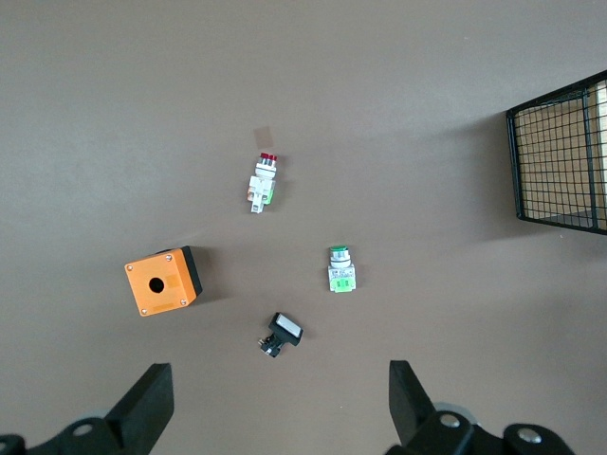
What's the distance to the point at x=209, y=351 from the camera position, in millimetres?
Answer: Maybe 579 millimetres.
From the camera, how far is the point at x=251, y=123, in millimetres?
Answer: 528 millimetres from the camera.
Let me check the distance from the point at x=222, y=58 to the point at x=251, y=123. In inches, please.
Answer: My estimate is 3.9 inches.
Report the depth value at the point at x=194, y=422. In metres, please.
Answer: Approximately 0.598 metres.
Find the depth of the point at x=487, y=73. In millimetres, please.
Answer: That's 507 millimetres.
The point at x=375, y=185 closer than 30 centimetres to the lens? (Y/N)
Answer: N
